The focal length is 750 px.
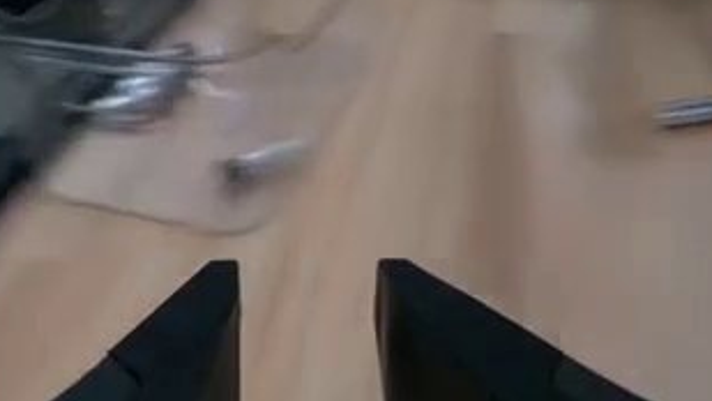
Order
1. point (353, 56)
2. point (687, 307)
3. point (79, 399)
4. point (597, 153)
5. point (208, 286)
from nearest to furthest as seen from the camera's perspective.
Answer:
point (79, 399) → point (208, 286) → point (687, 307) → point (597, 153) → point (353, 56)

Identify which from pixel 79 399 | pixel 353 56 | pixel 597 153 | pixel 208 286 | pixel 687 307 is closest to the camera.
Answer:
pixel 79 399

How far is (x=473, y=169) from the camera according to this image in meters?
0.425

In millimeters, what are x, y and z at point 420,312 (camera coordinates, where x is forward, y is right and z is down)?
(88, 7, 13)

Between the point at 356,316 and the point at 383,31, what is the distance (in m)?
0.292

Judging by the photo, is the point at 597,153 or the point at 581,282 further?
the point at 597,153

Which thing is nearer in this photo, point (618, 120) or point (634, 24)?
point (618, 120)

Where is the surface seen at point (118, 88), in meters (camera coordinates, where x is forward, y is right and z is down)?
(0.479, -0.159, -0.075)

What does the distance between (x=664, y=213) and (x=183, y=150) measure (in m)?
0.259

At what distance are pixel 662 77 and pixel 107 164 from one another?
13.88 inches

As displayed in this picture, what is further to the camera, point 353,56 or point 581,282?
point 353,56

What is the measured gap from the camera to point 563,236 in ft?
1.252

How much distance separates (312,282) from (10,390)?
142 mm

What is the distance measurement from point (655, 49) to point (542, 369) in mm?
507

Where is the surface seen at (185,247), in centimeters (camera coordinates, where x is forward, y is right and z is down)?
(37.1, -8.7, 2.4)

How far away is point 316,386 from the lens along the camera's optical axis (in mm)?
306

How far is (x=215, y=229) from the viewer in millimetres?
382

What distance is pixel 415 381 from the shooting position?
89mm

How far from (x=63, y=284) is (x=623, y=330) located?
252 millimetres

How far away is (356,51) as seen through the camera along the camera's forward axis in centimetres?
53.9

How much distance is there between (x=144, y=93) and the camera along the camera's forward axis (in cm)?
47.7

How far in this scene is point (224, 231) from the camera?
381mm

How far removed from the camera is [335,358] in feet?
1.045
